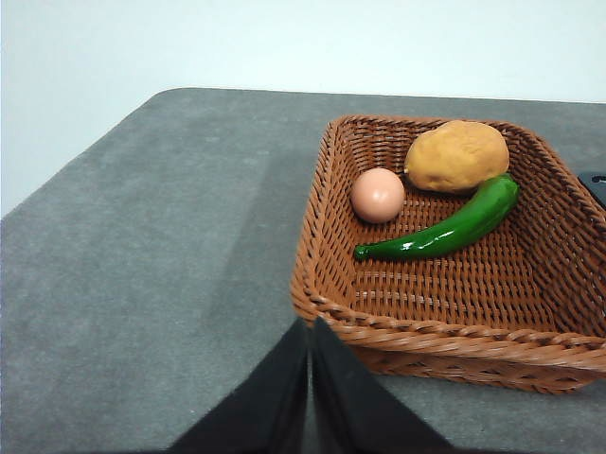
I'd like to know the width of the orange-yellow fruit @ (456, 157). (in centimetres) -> Best guess: 8.6 centimetres.
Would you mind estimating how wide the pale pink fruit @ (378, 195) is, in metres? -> Something like 0.044 metres.
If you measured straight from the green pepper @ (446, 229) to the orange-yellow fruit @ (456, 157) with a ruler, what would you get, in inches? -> It's about 3.3 inches.
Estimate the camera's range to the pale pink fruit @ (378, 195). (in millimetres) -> It's about 336 millimetres away.
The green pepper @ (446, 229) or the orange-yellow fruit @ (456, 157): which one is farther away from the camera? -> Probably the orange-yellow fruit.
